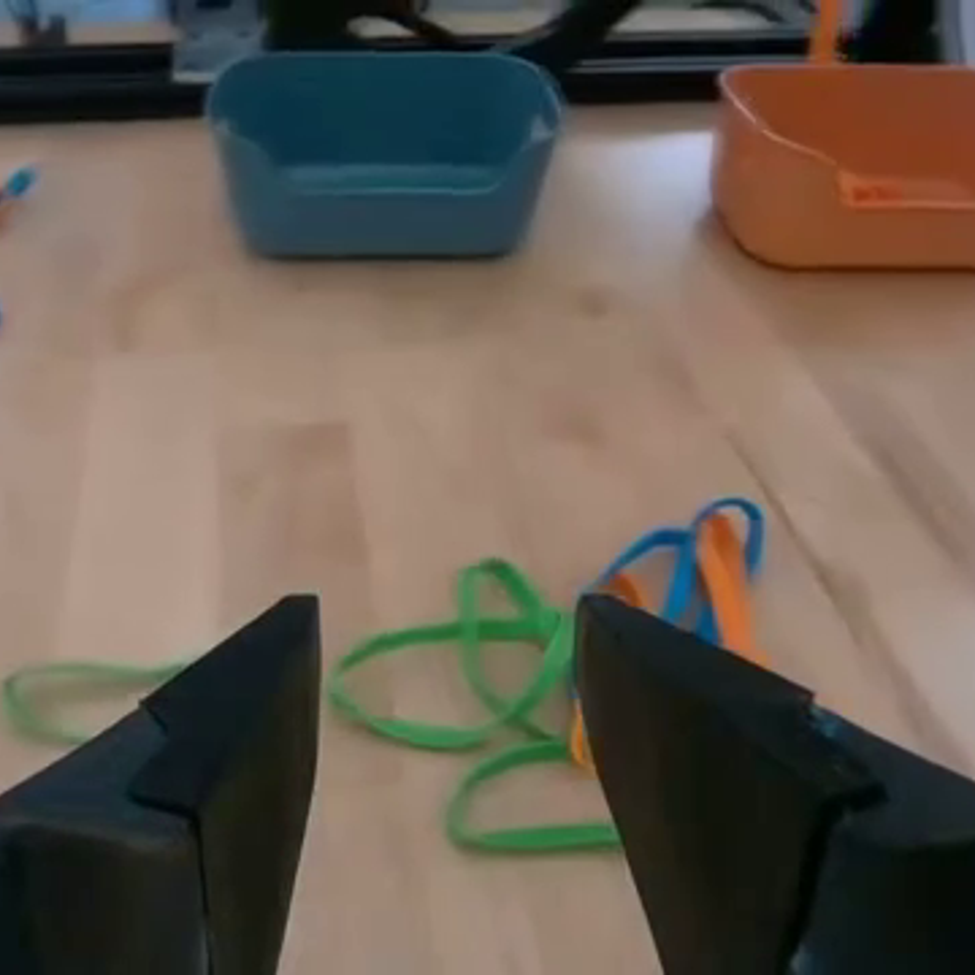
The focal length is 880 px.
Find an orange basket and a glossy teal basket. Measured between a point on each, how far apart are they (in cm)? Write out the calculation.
Orange basket: at (892, 163), depth ≈ 45.3 cm
Glossy teal basket: at (380, 144), depth ≈ 44.7 cm
Offset across the image ≈ 26.7 cm
Depth offset = 45.3 - 44.7 = 0.6 cm
Distance = √(offset across the image² + depth offset²) = √(26.7² + 0.6²) = 26.7 cm
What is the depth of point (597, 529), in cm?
28.9
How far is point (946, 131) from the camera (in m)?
0.438
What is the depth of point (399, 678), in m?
0.248
